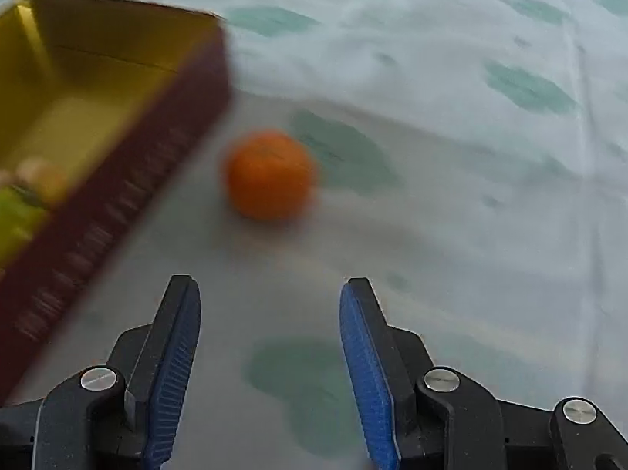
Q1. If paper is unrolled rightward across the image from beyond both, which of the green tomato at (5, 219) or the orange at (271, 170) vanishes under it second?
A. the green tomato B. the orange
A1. B

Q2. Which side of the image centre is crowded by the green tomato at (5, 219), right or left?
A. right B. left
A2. B

